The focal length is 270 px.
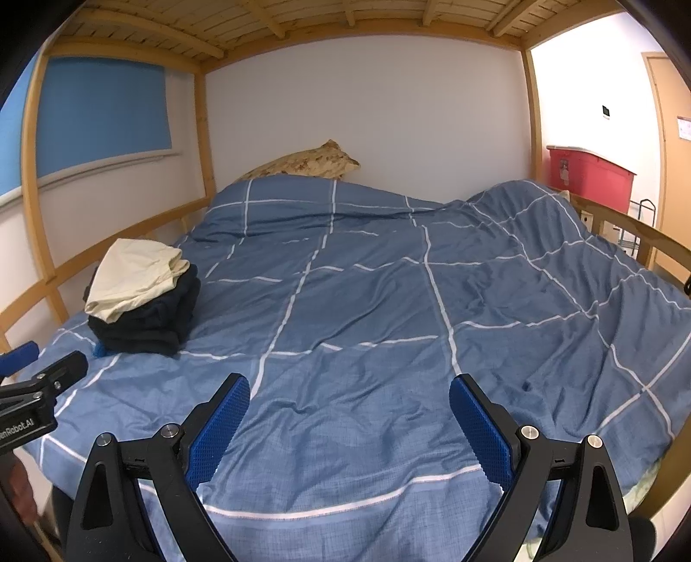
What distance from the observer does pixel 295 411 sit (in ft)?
1.010

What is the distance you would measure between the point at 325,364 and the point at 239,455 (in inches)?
7.43

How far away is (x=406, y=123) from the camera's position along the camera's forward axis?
110.8cm

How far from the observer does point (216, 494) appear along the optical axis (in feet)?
0.601

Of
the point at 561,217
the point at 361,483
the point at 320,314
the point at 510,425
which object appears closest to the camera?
the point at 510,425

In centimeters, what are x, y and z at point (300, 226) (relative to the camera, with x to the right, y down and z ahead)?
(-18.2, -26.2, 95.7)

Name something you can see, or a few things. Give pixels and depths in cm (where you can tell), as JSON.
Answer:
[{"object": "duvet", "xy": [367, 303], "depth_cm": 54.1}, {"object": "red bin", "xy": [587, 173]}]

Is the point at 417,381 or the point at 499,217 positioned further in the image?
the point at 499,217

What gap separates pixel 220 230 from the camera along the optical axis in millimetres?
945

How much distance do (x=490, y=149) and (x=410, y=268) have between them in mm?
1016

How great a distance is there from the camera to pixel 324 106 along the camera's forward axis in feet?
3.634

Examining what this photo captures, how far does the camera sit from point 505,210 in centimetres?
92.9

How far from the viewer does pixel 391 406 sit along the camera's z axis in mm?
307

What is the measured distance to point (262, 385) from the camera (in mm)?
353

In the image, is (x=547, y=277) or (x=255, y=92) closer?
(x=547, y=277)

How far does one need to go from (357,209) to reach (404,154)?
0.476 metres

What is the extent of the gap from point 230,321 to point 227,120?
1325 mm

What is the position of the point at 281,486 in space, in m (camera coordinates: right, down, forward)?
(-0.066, 0.182, 0.204)
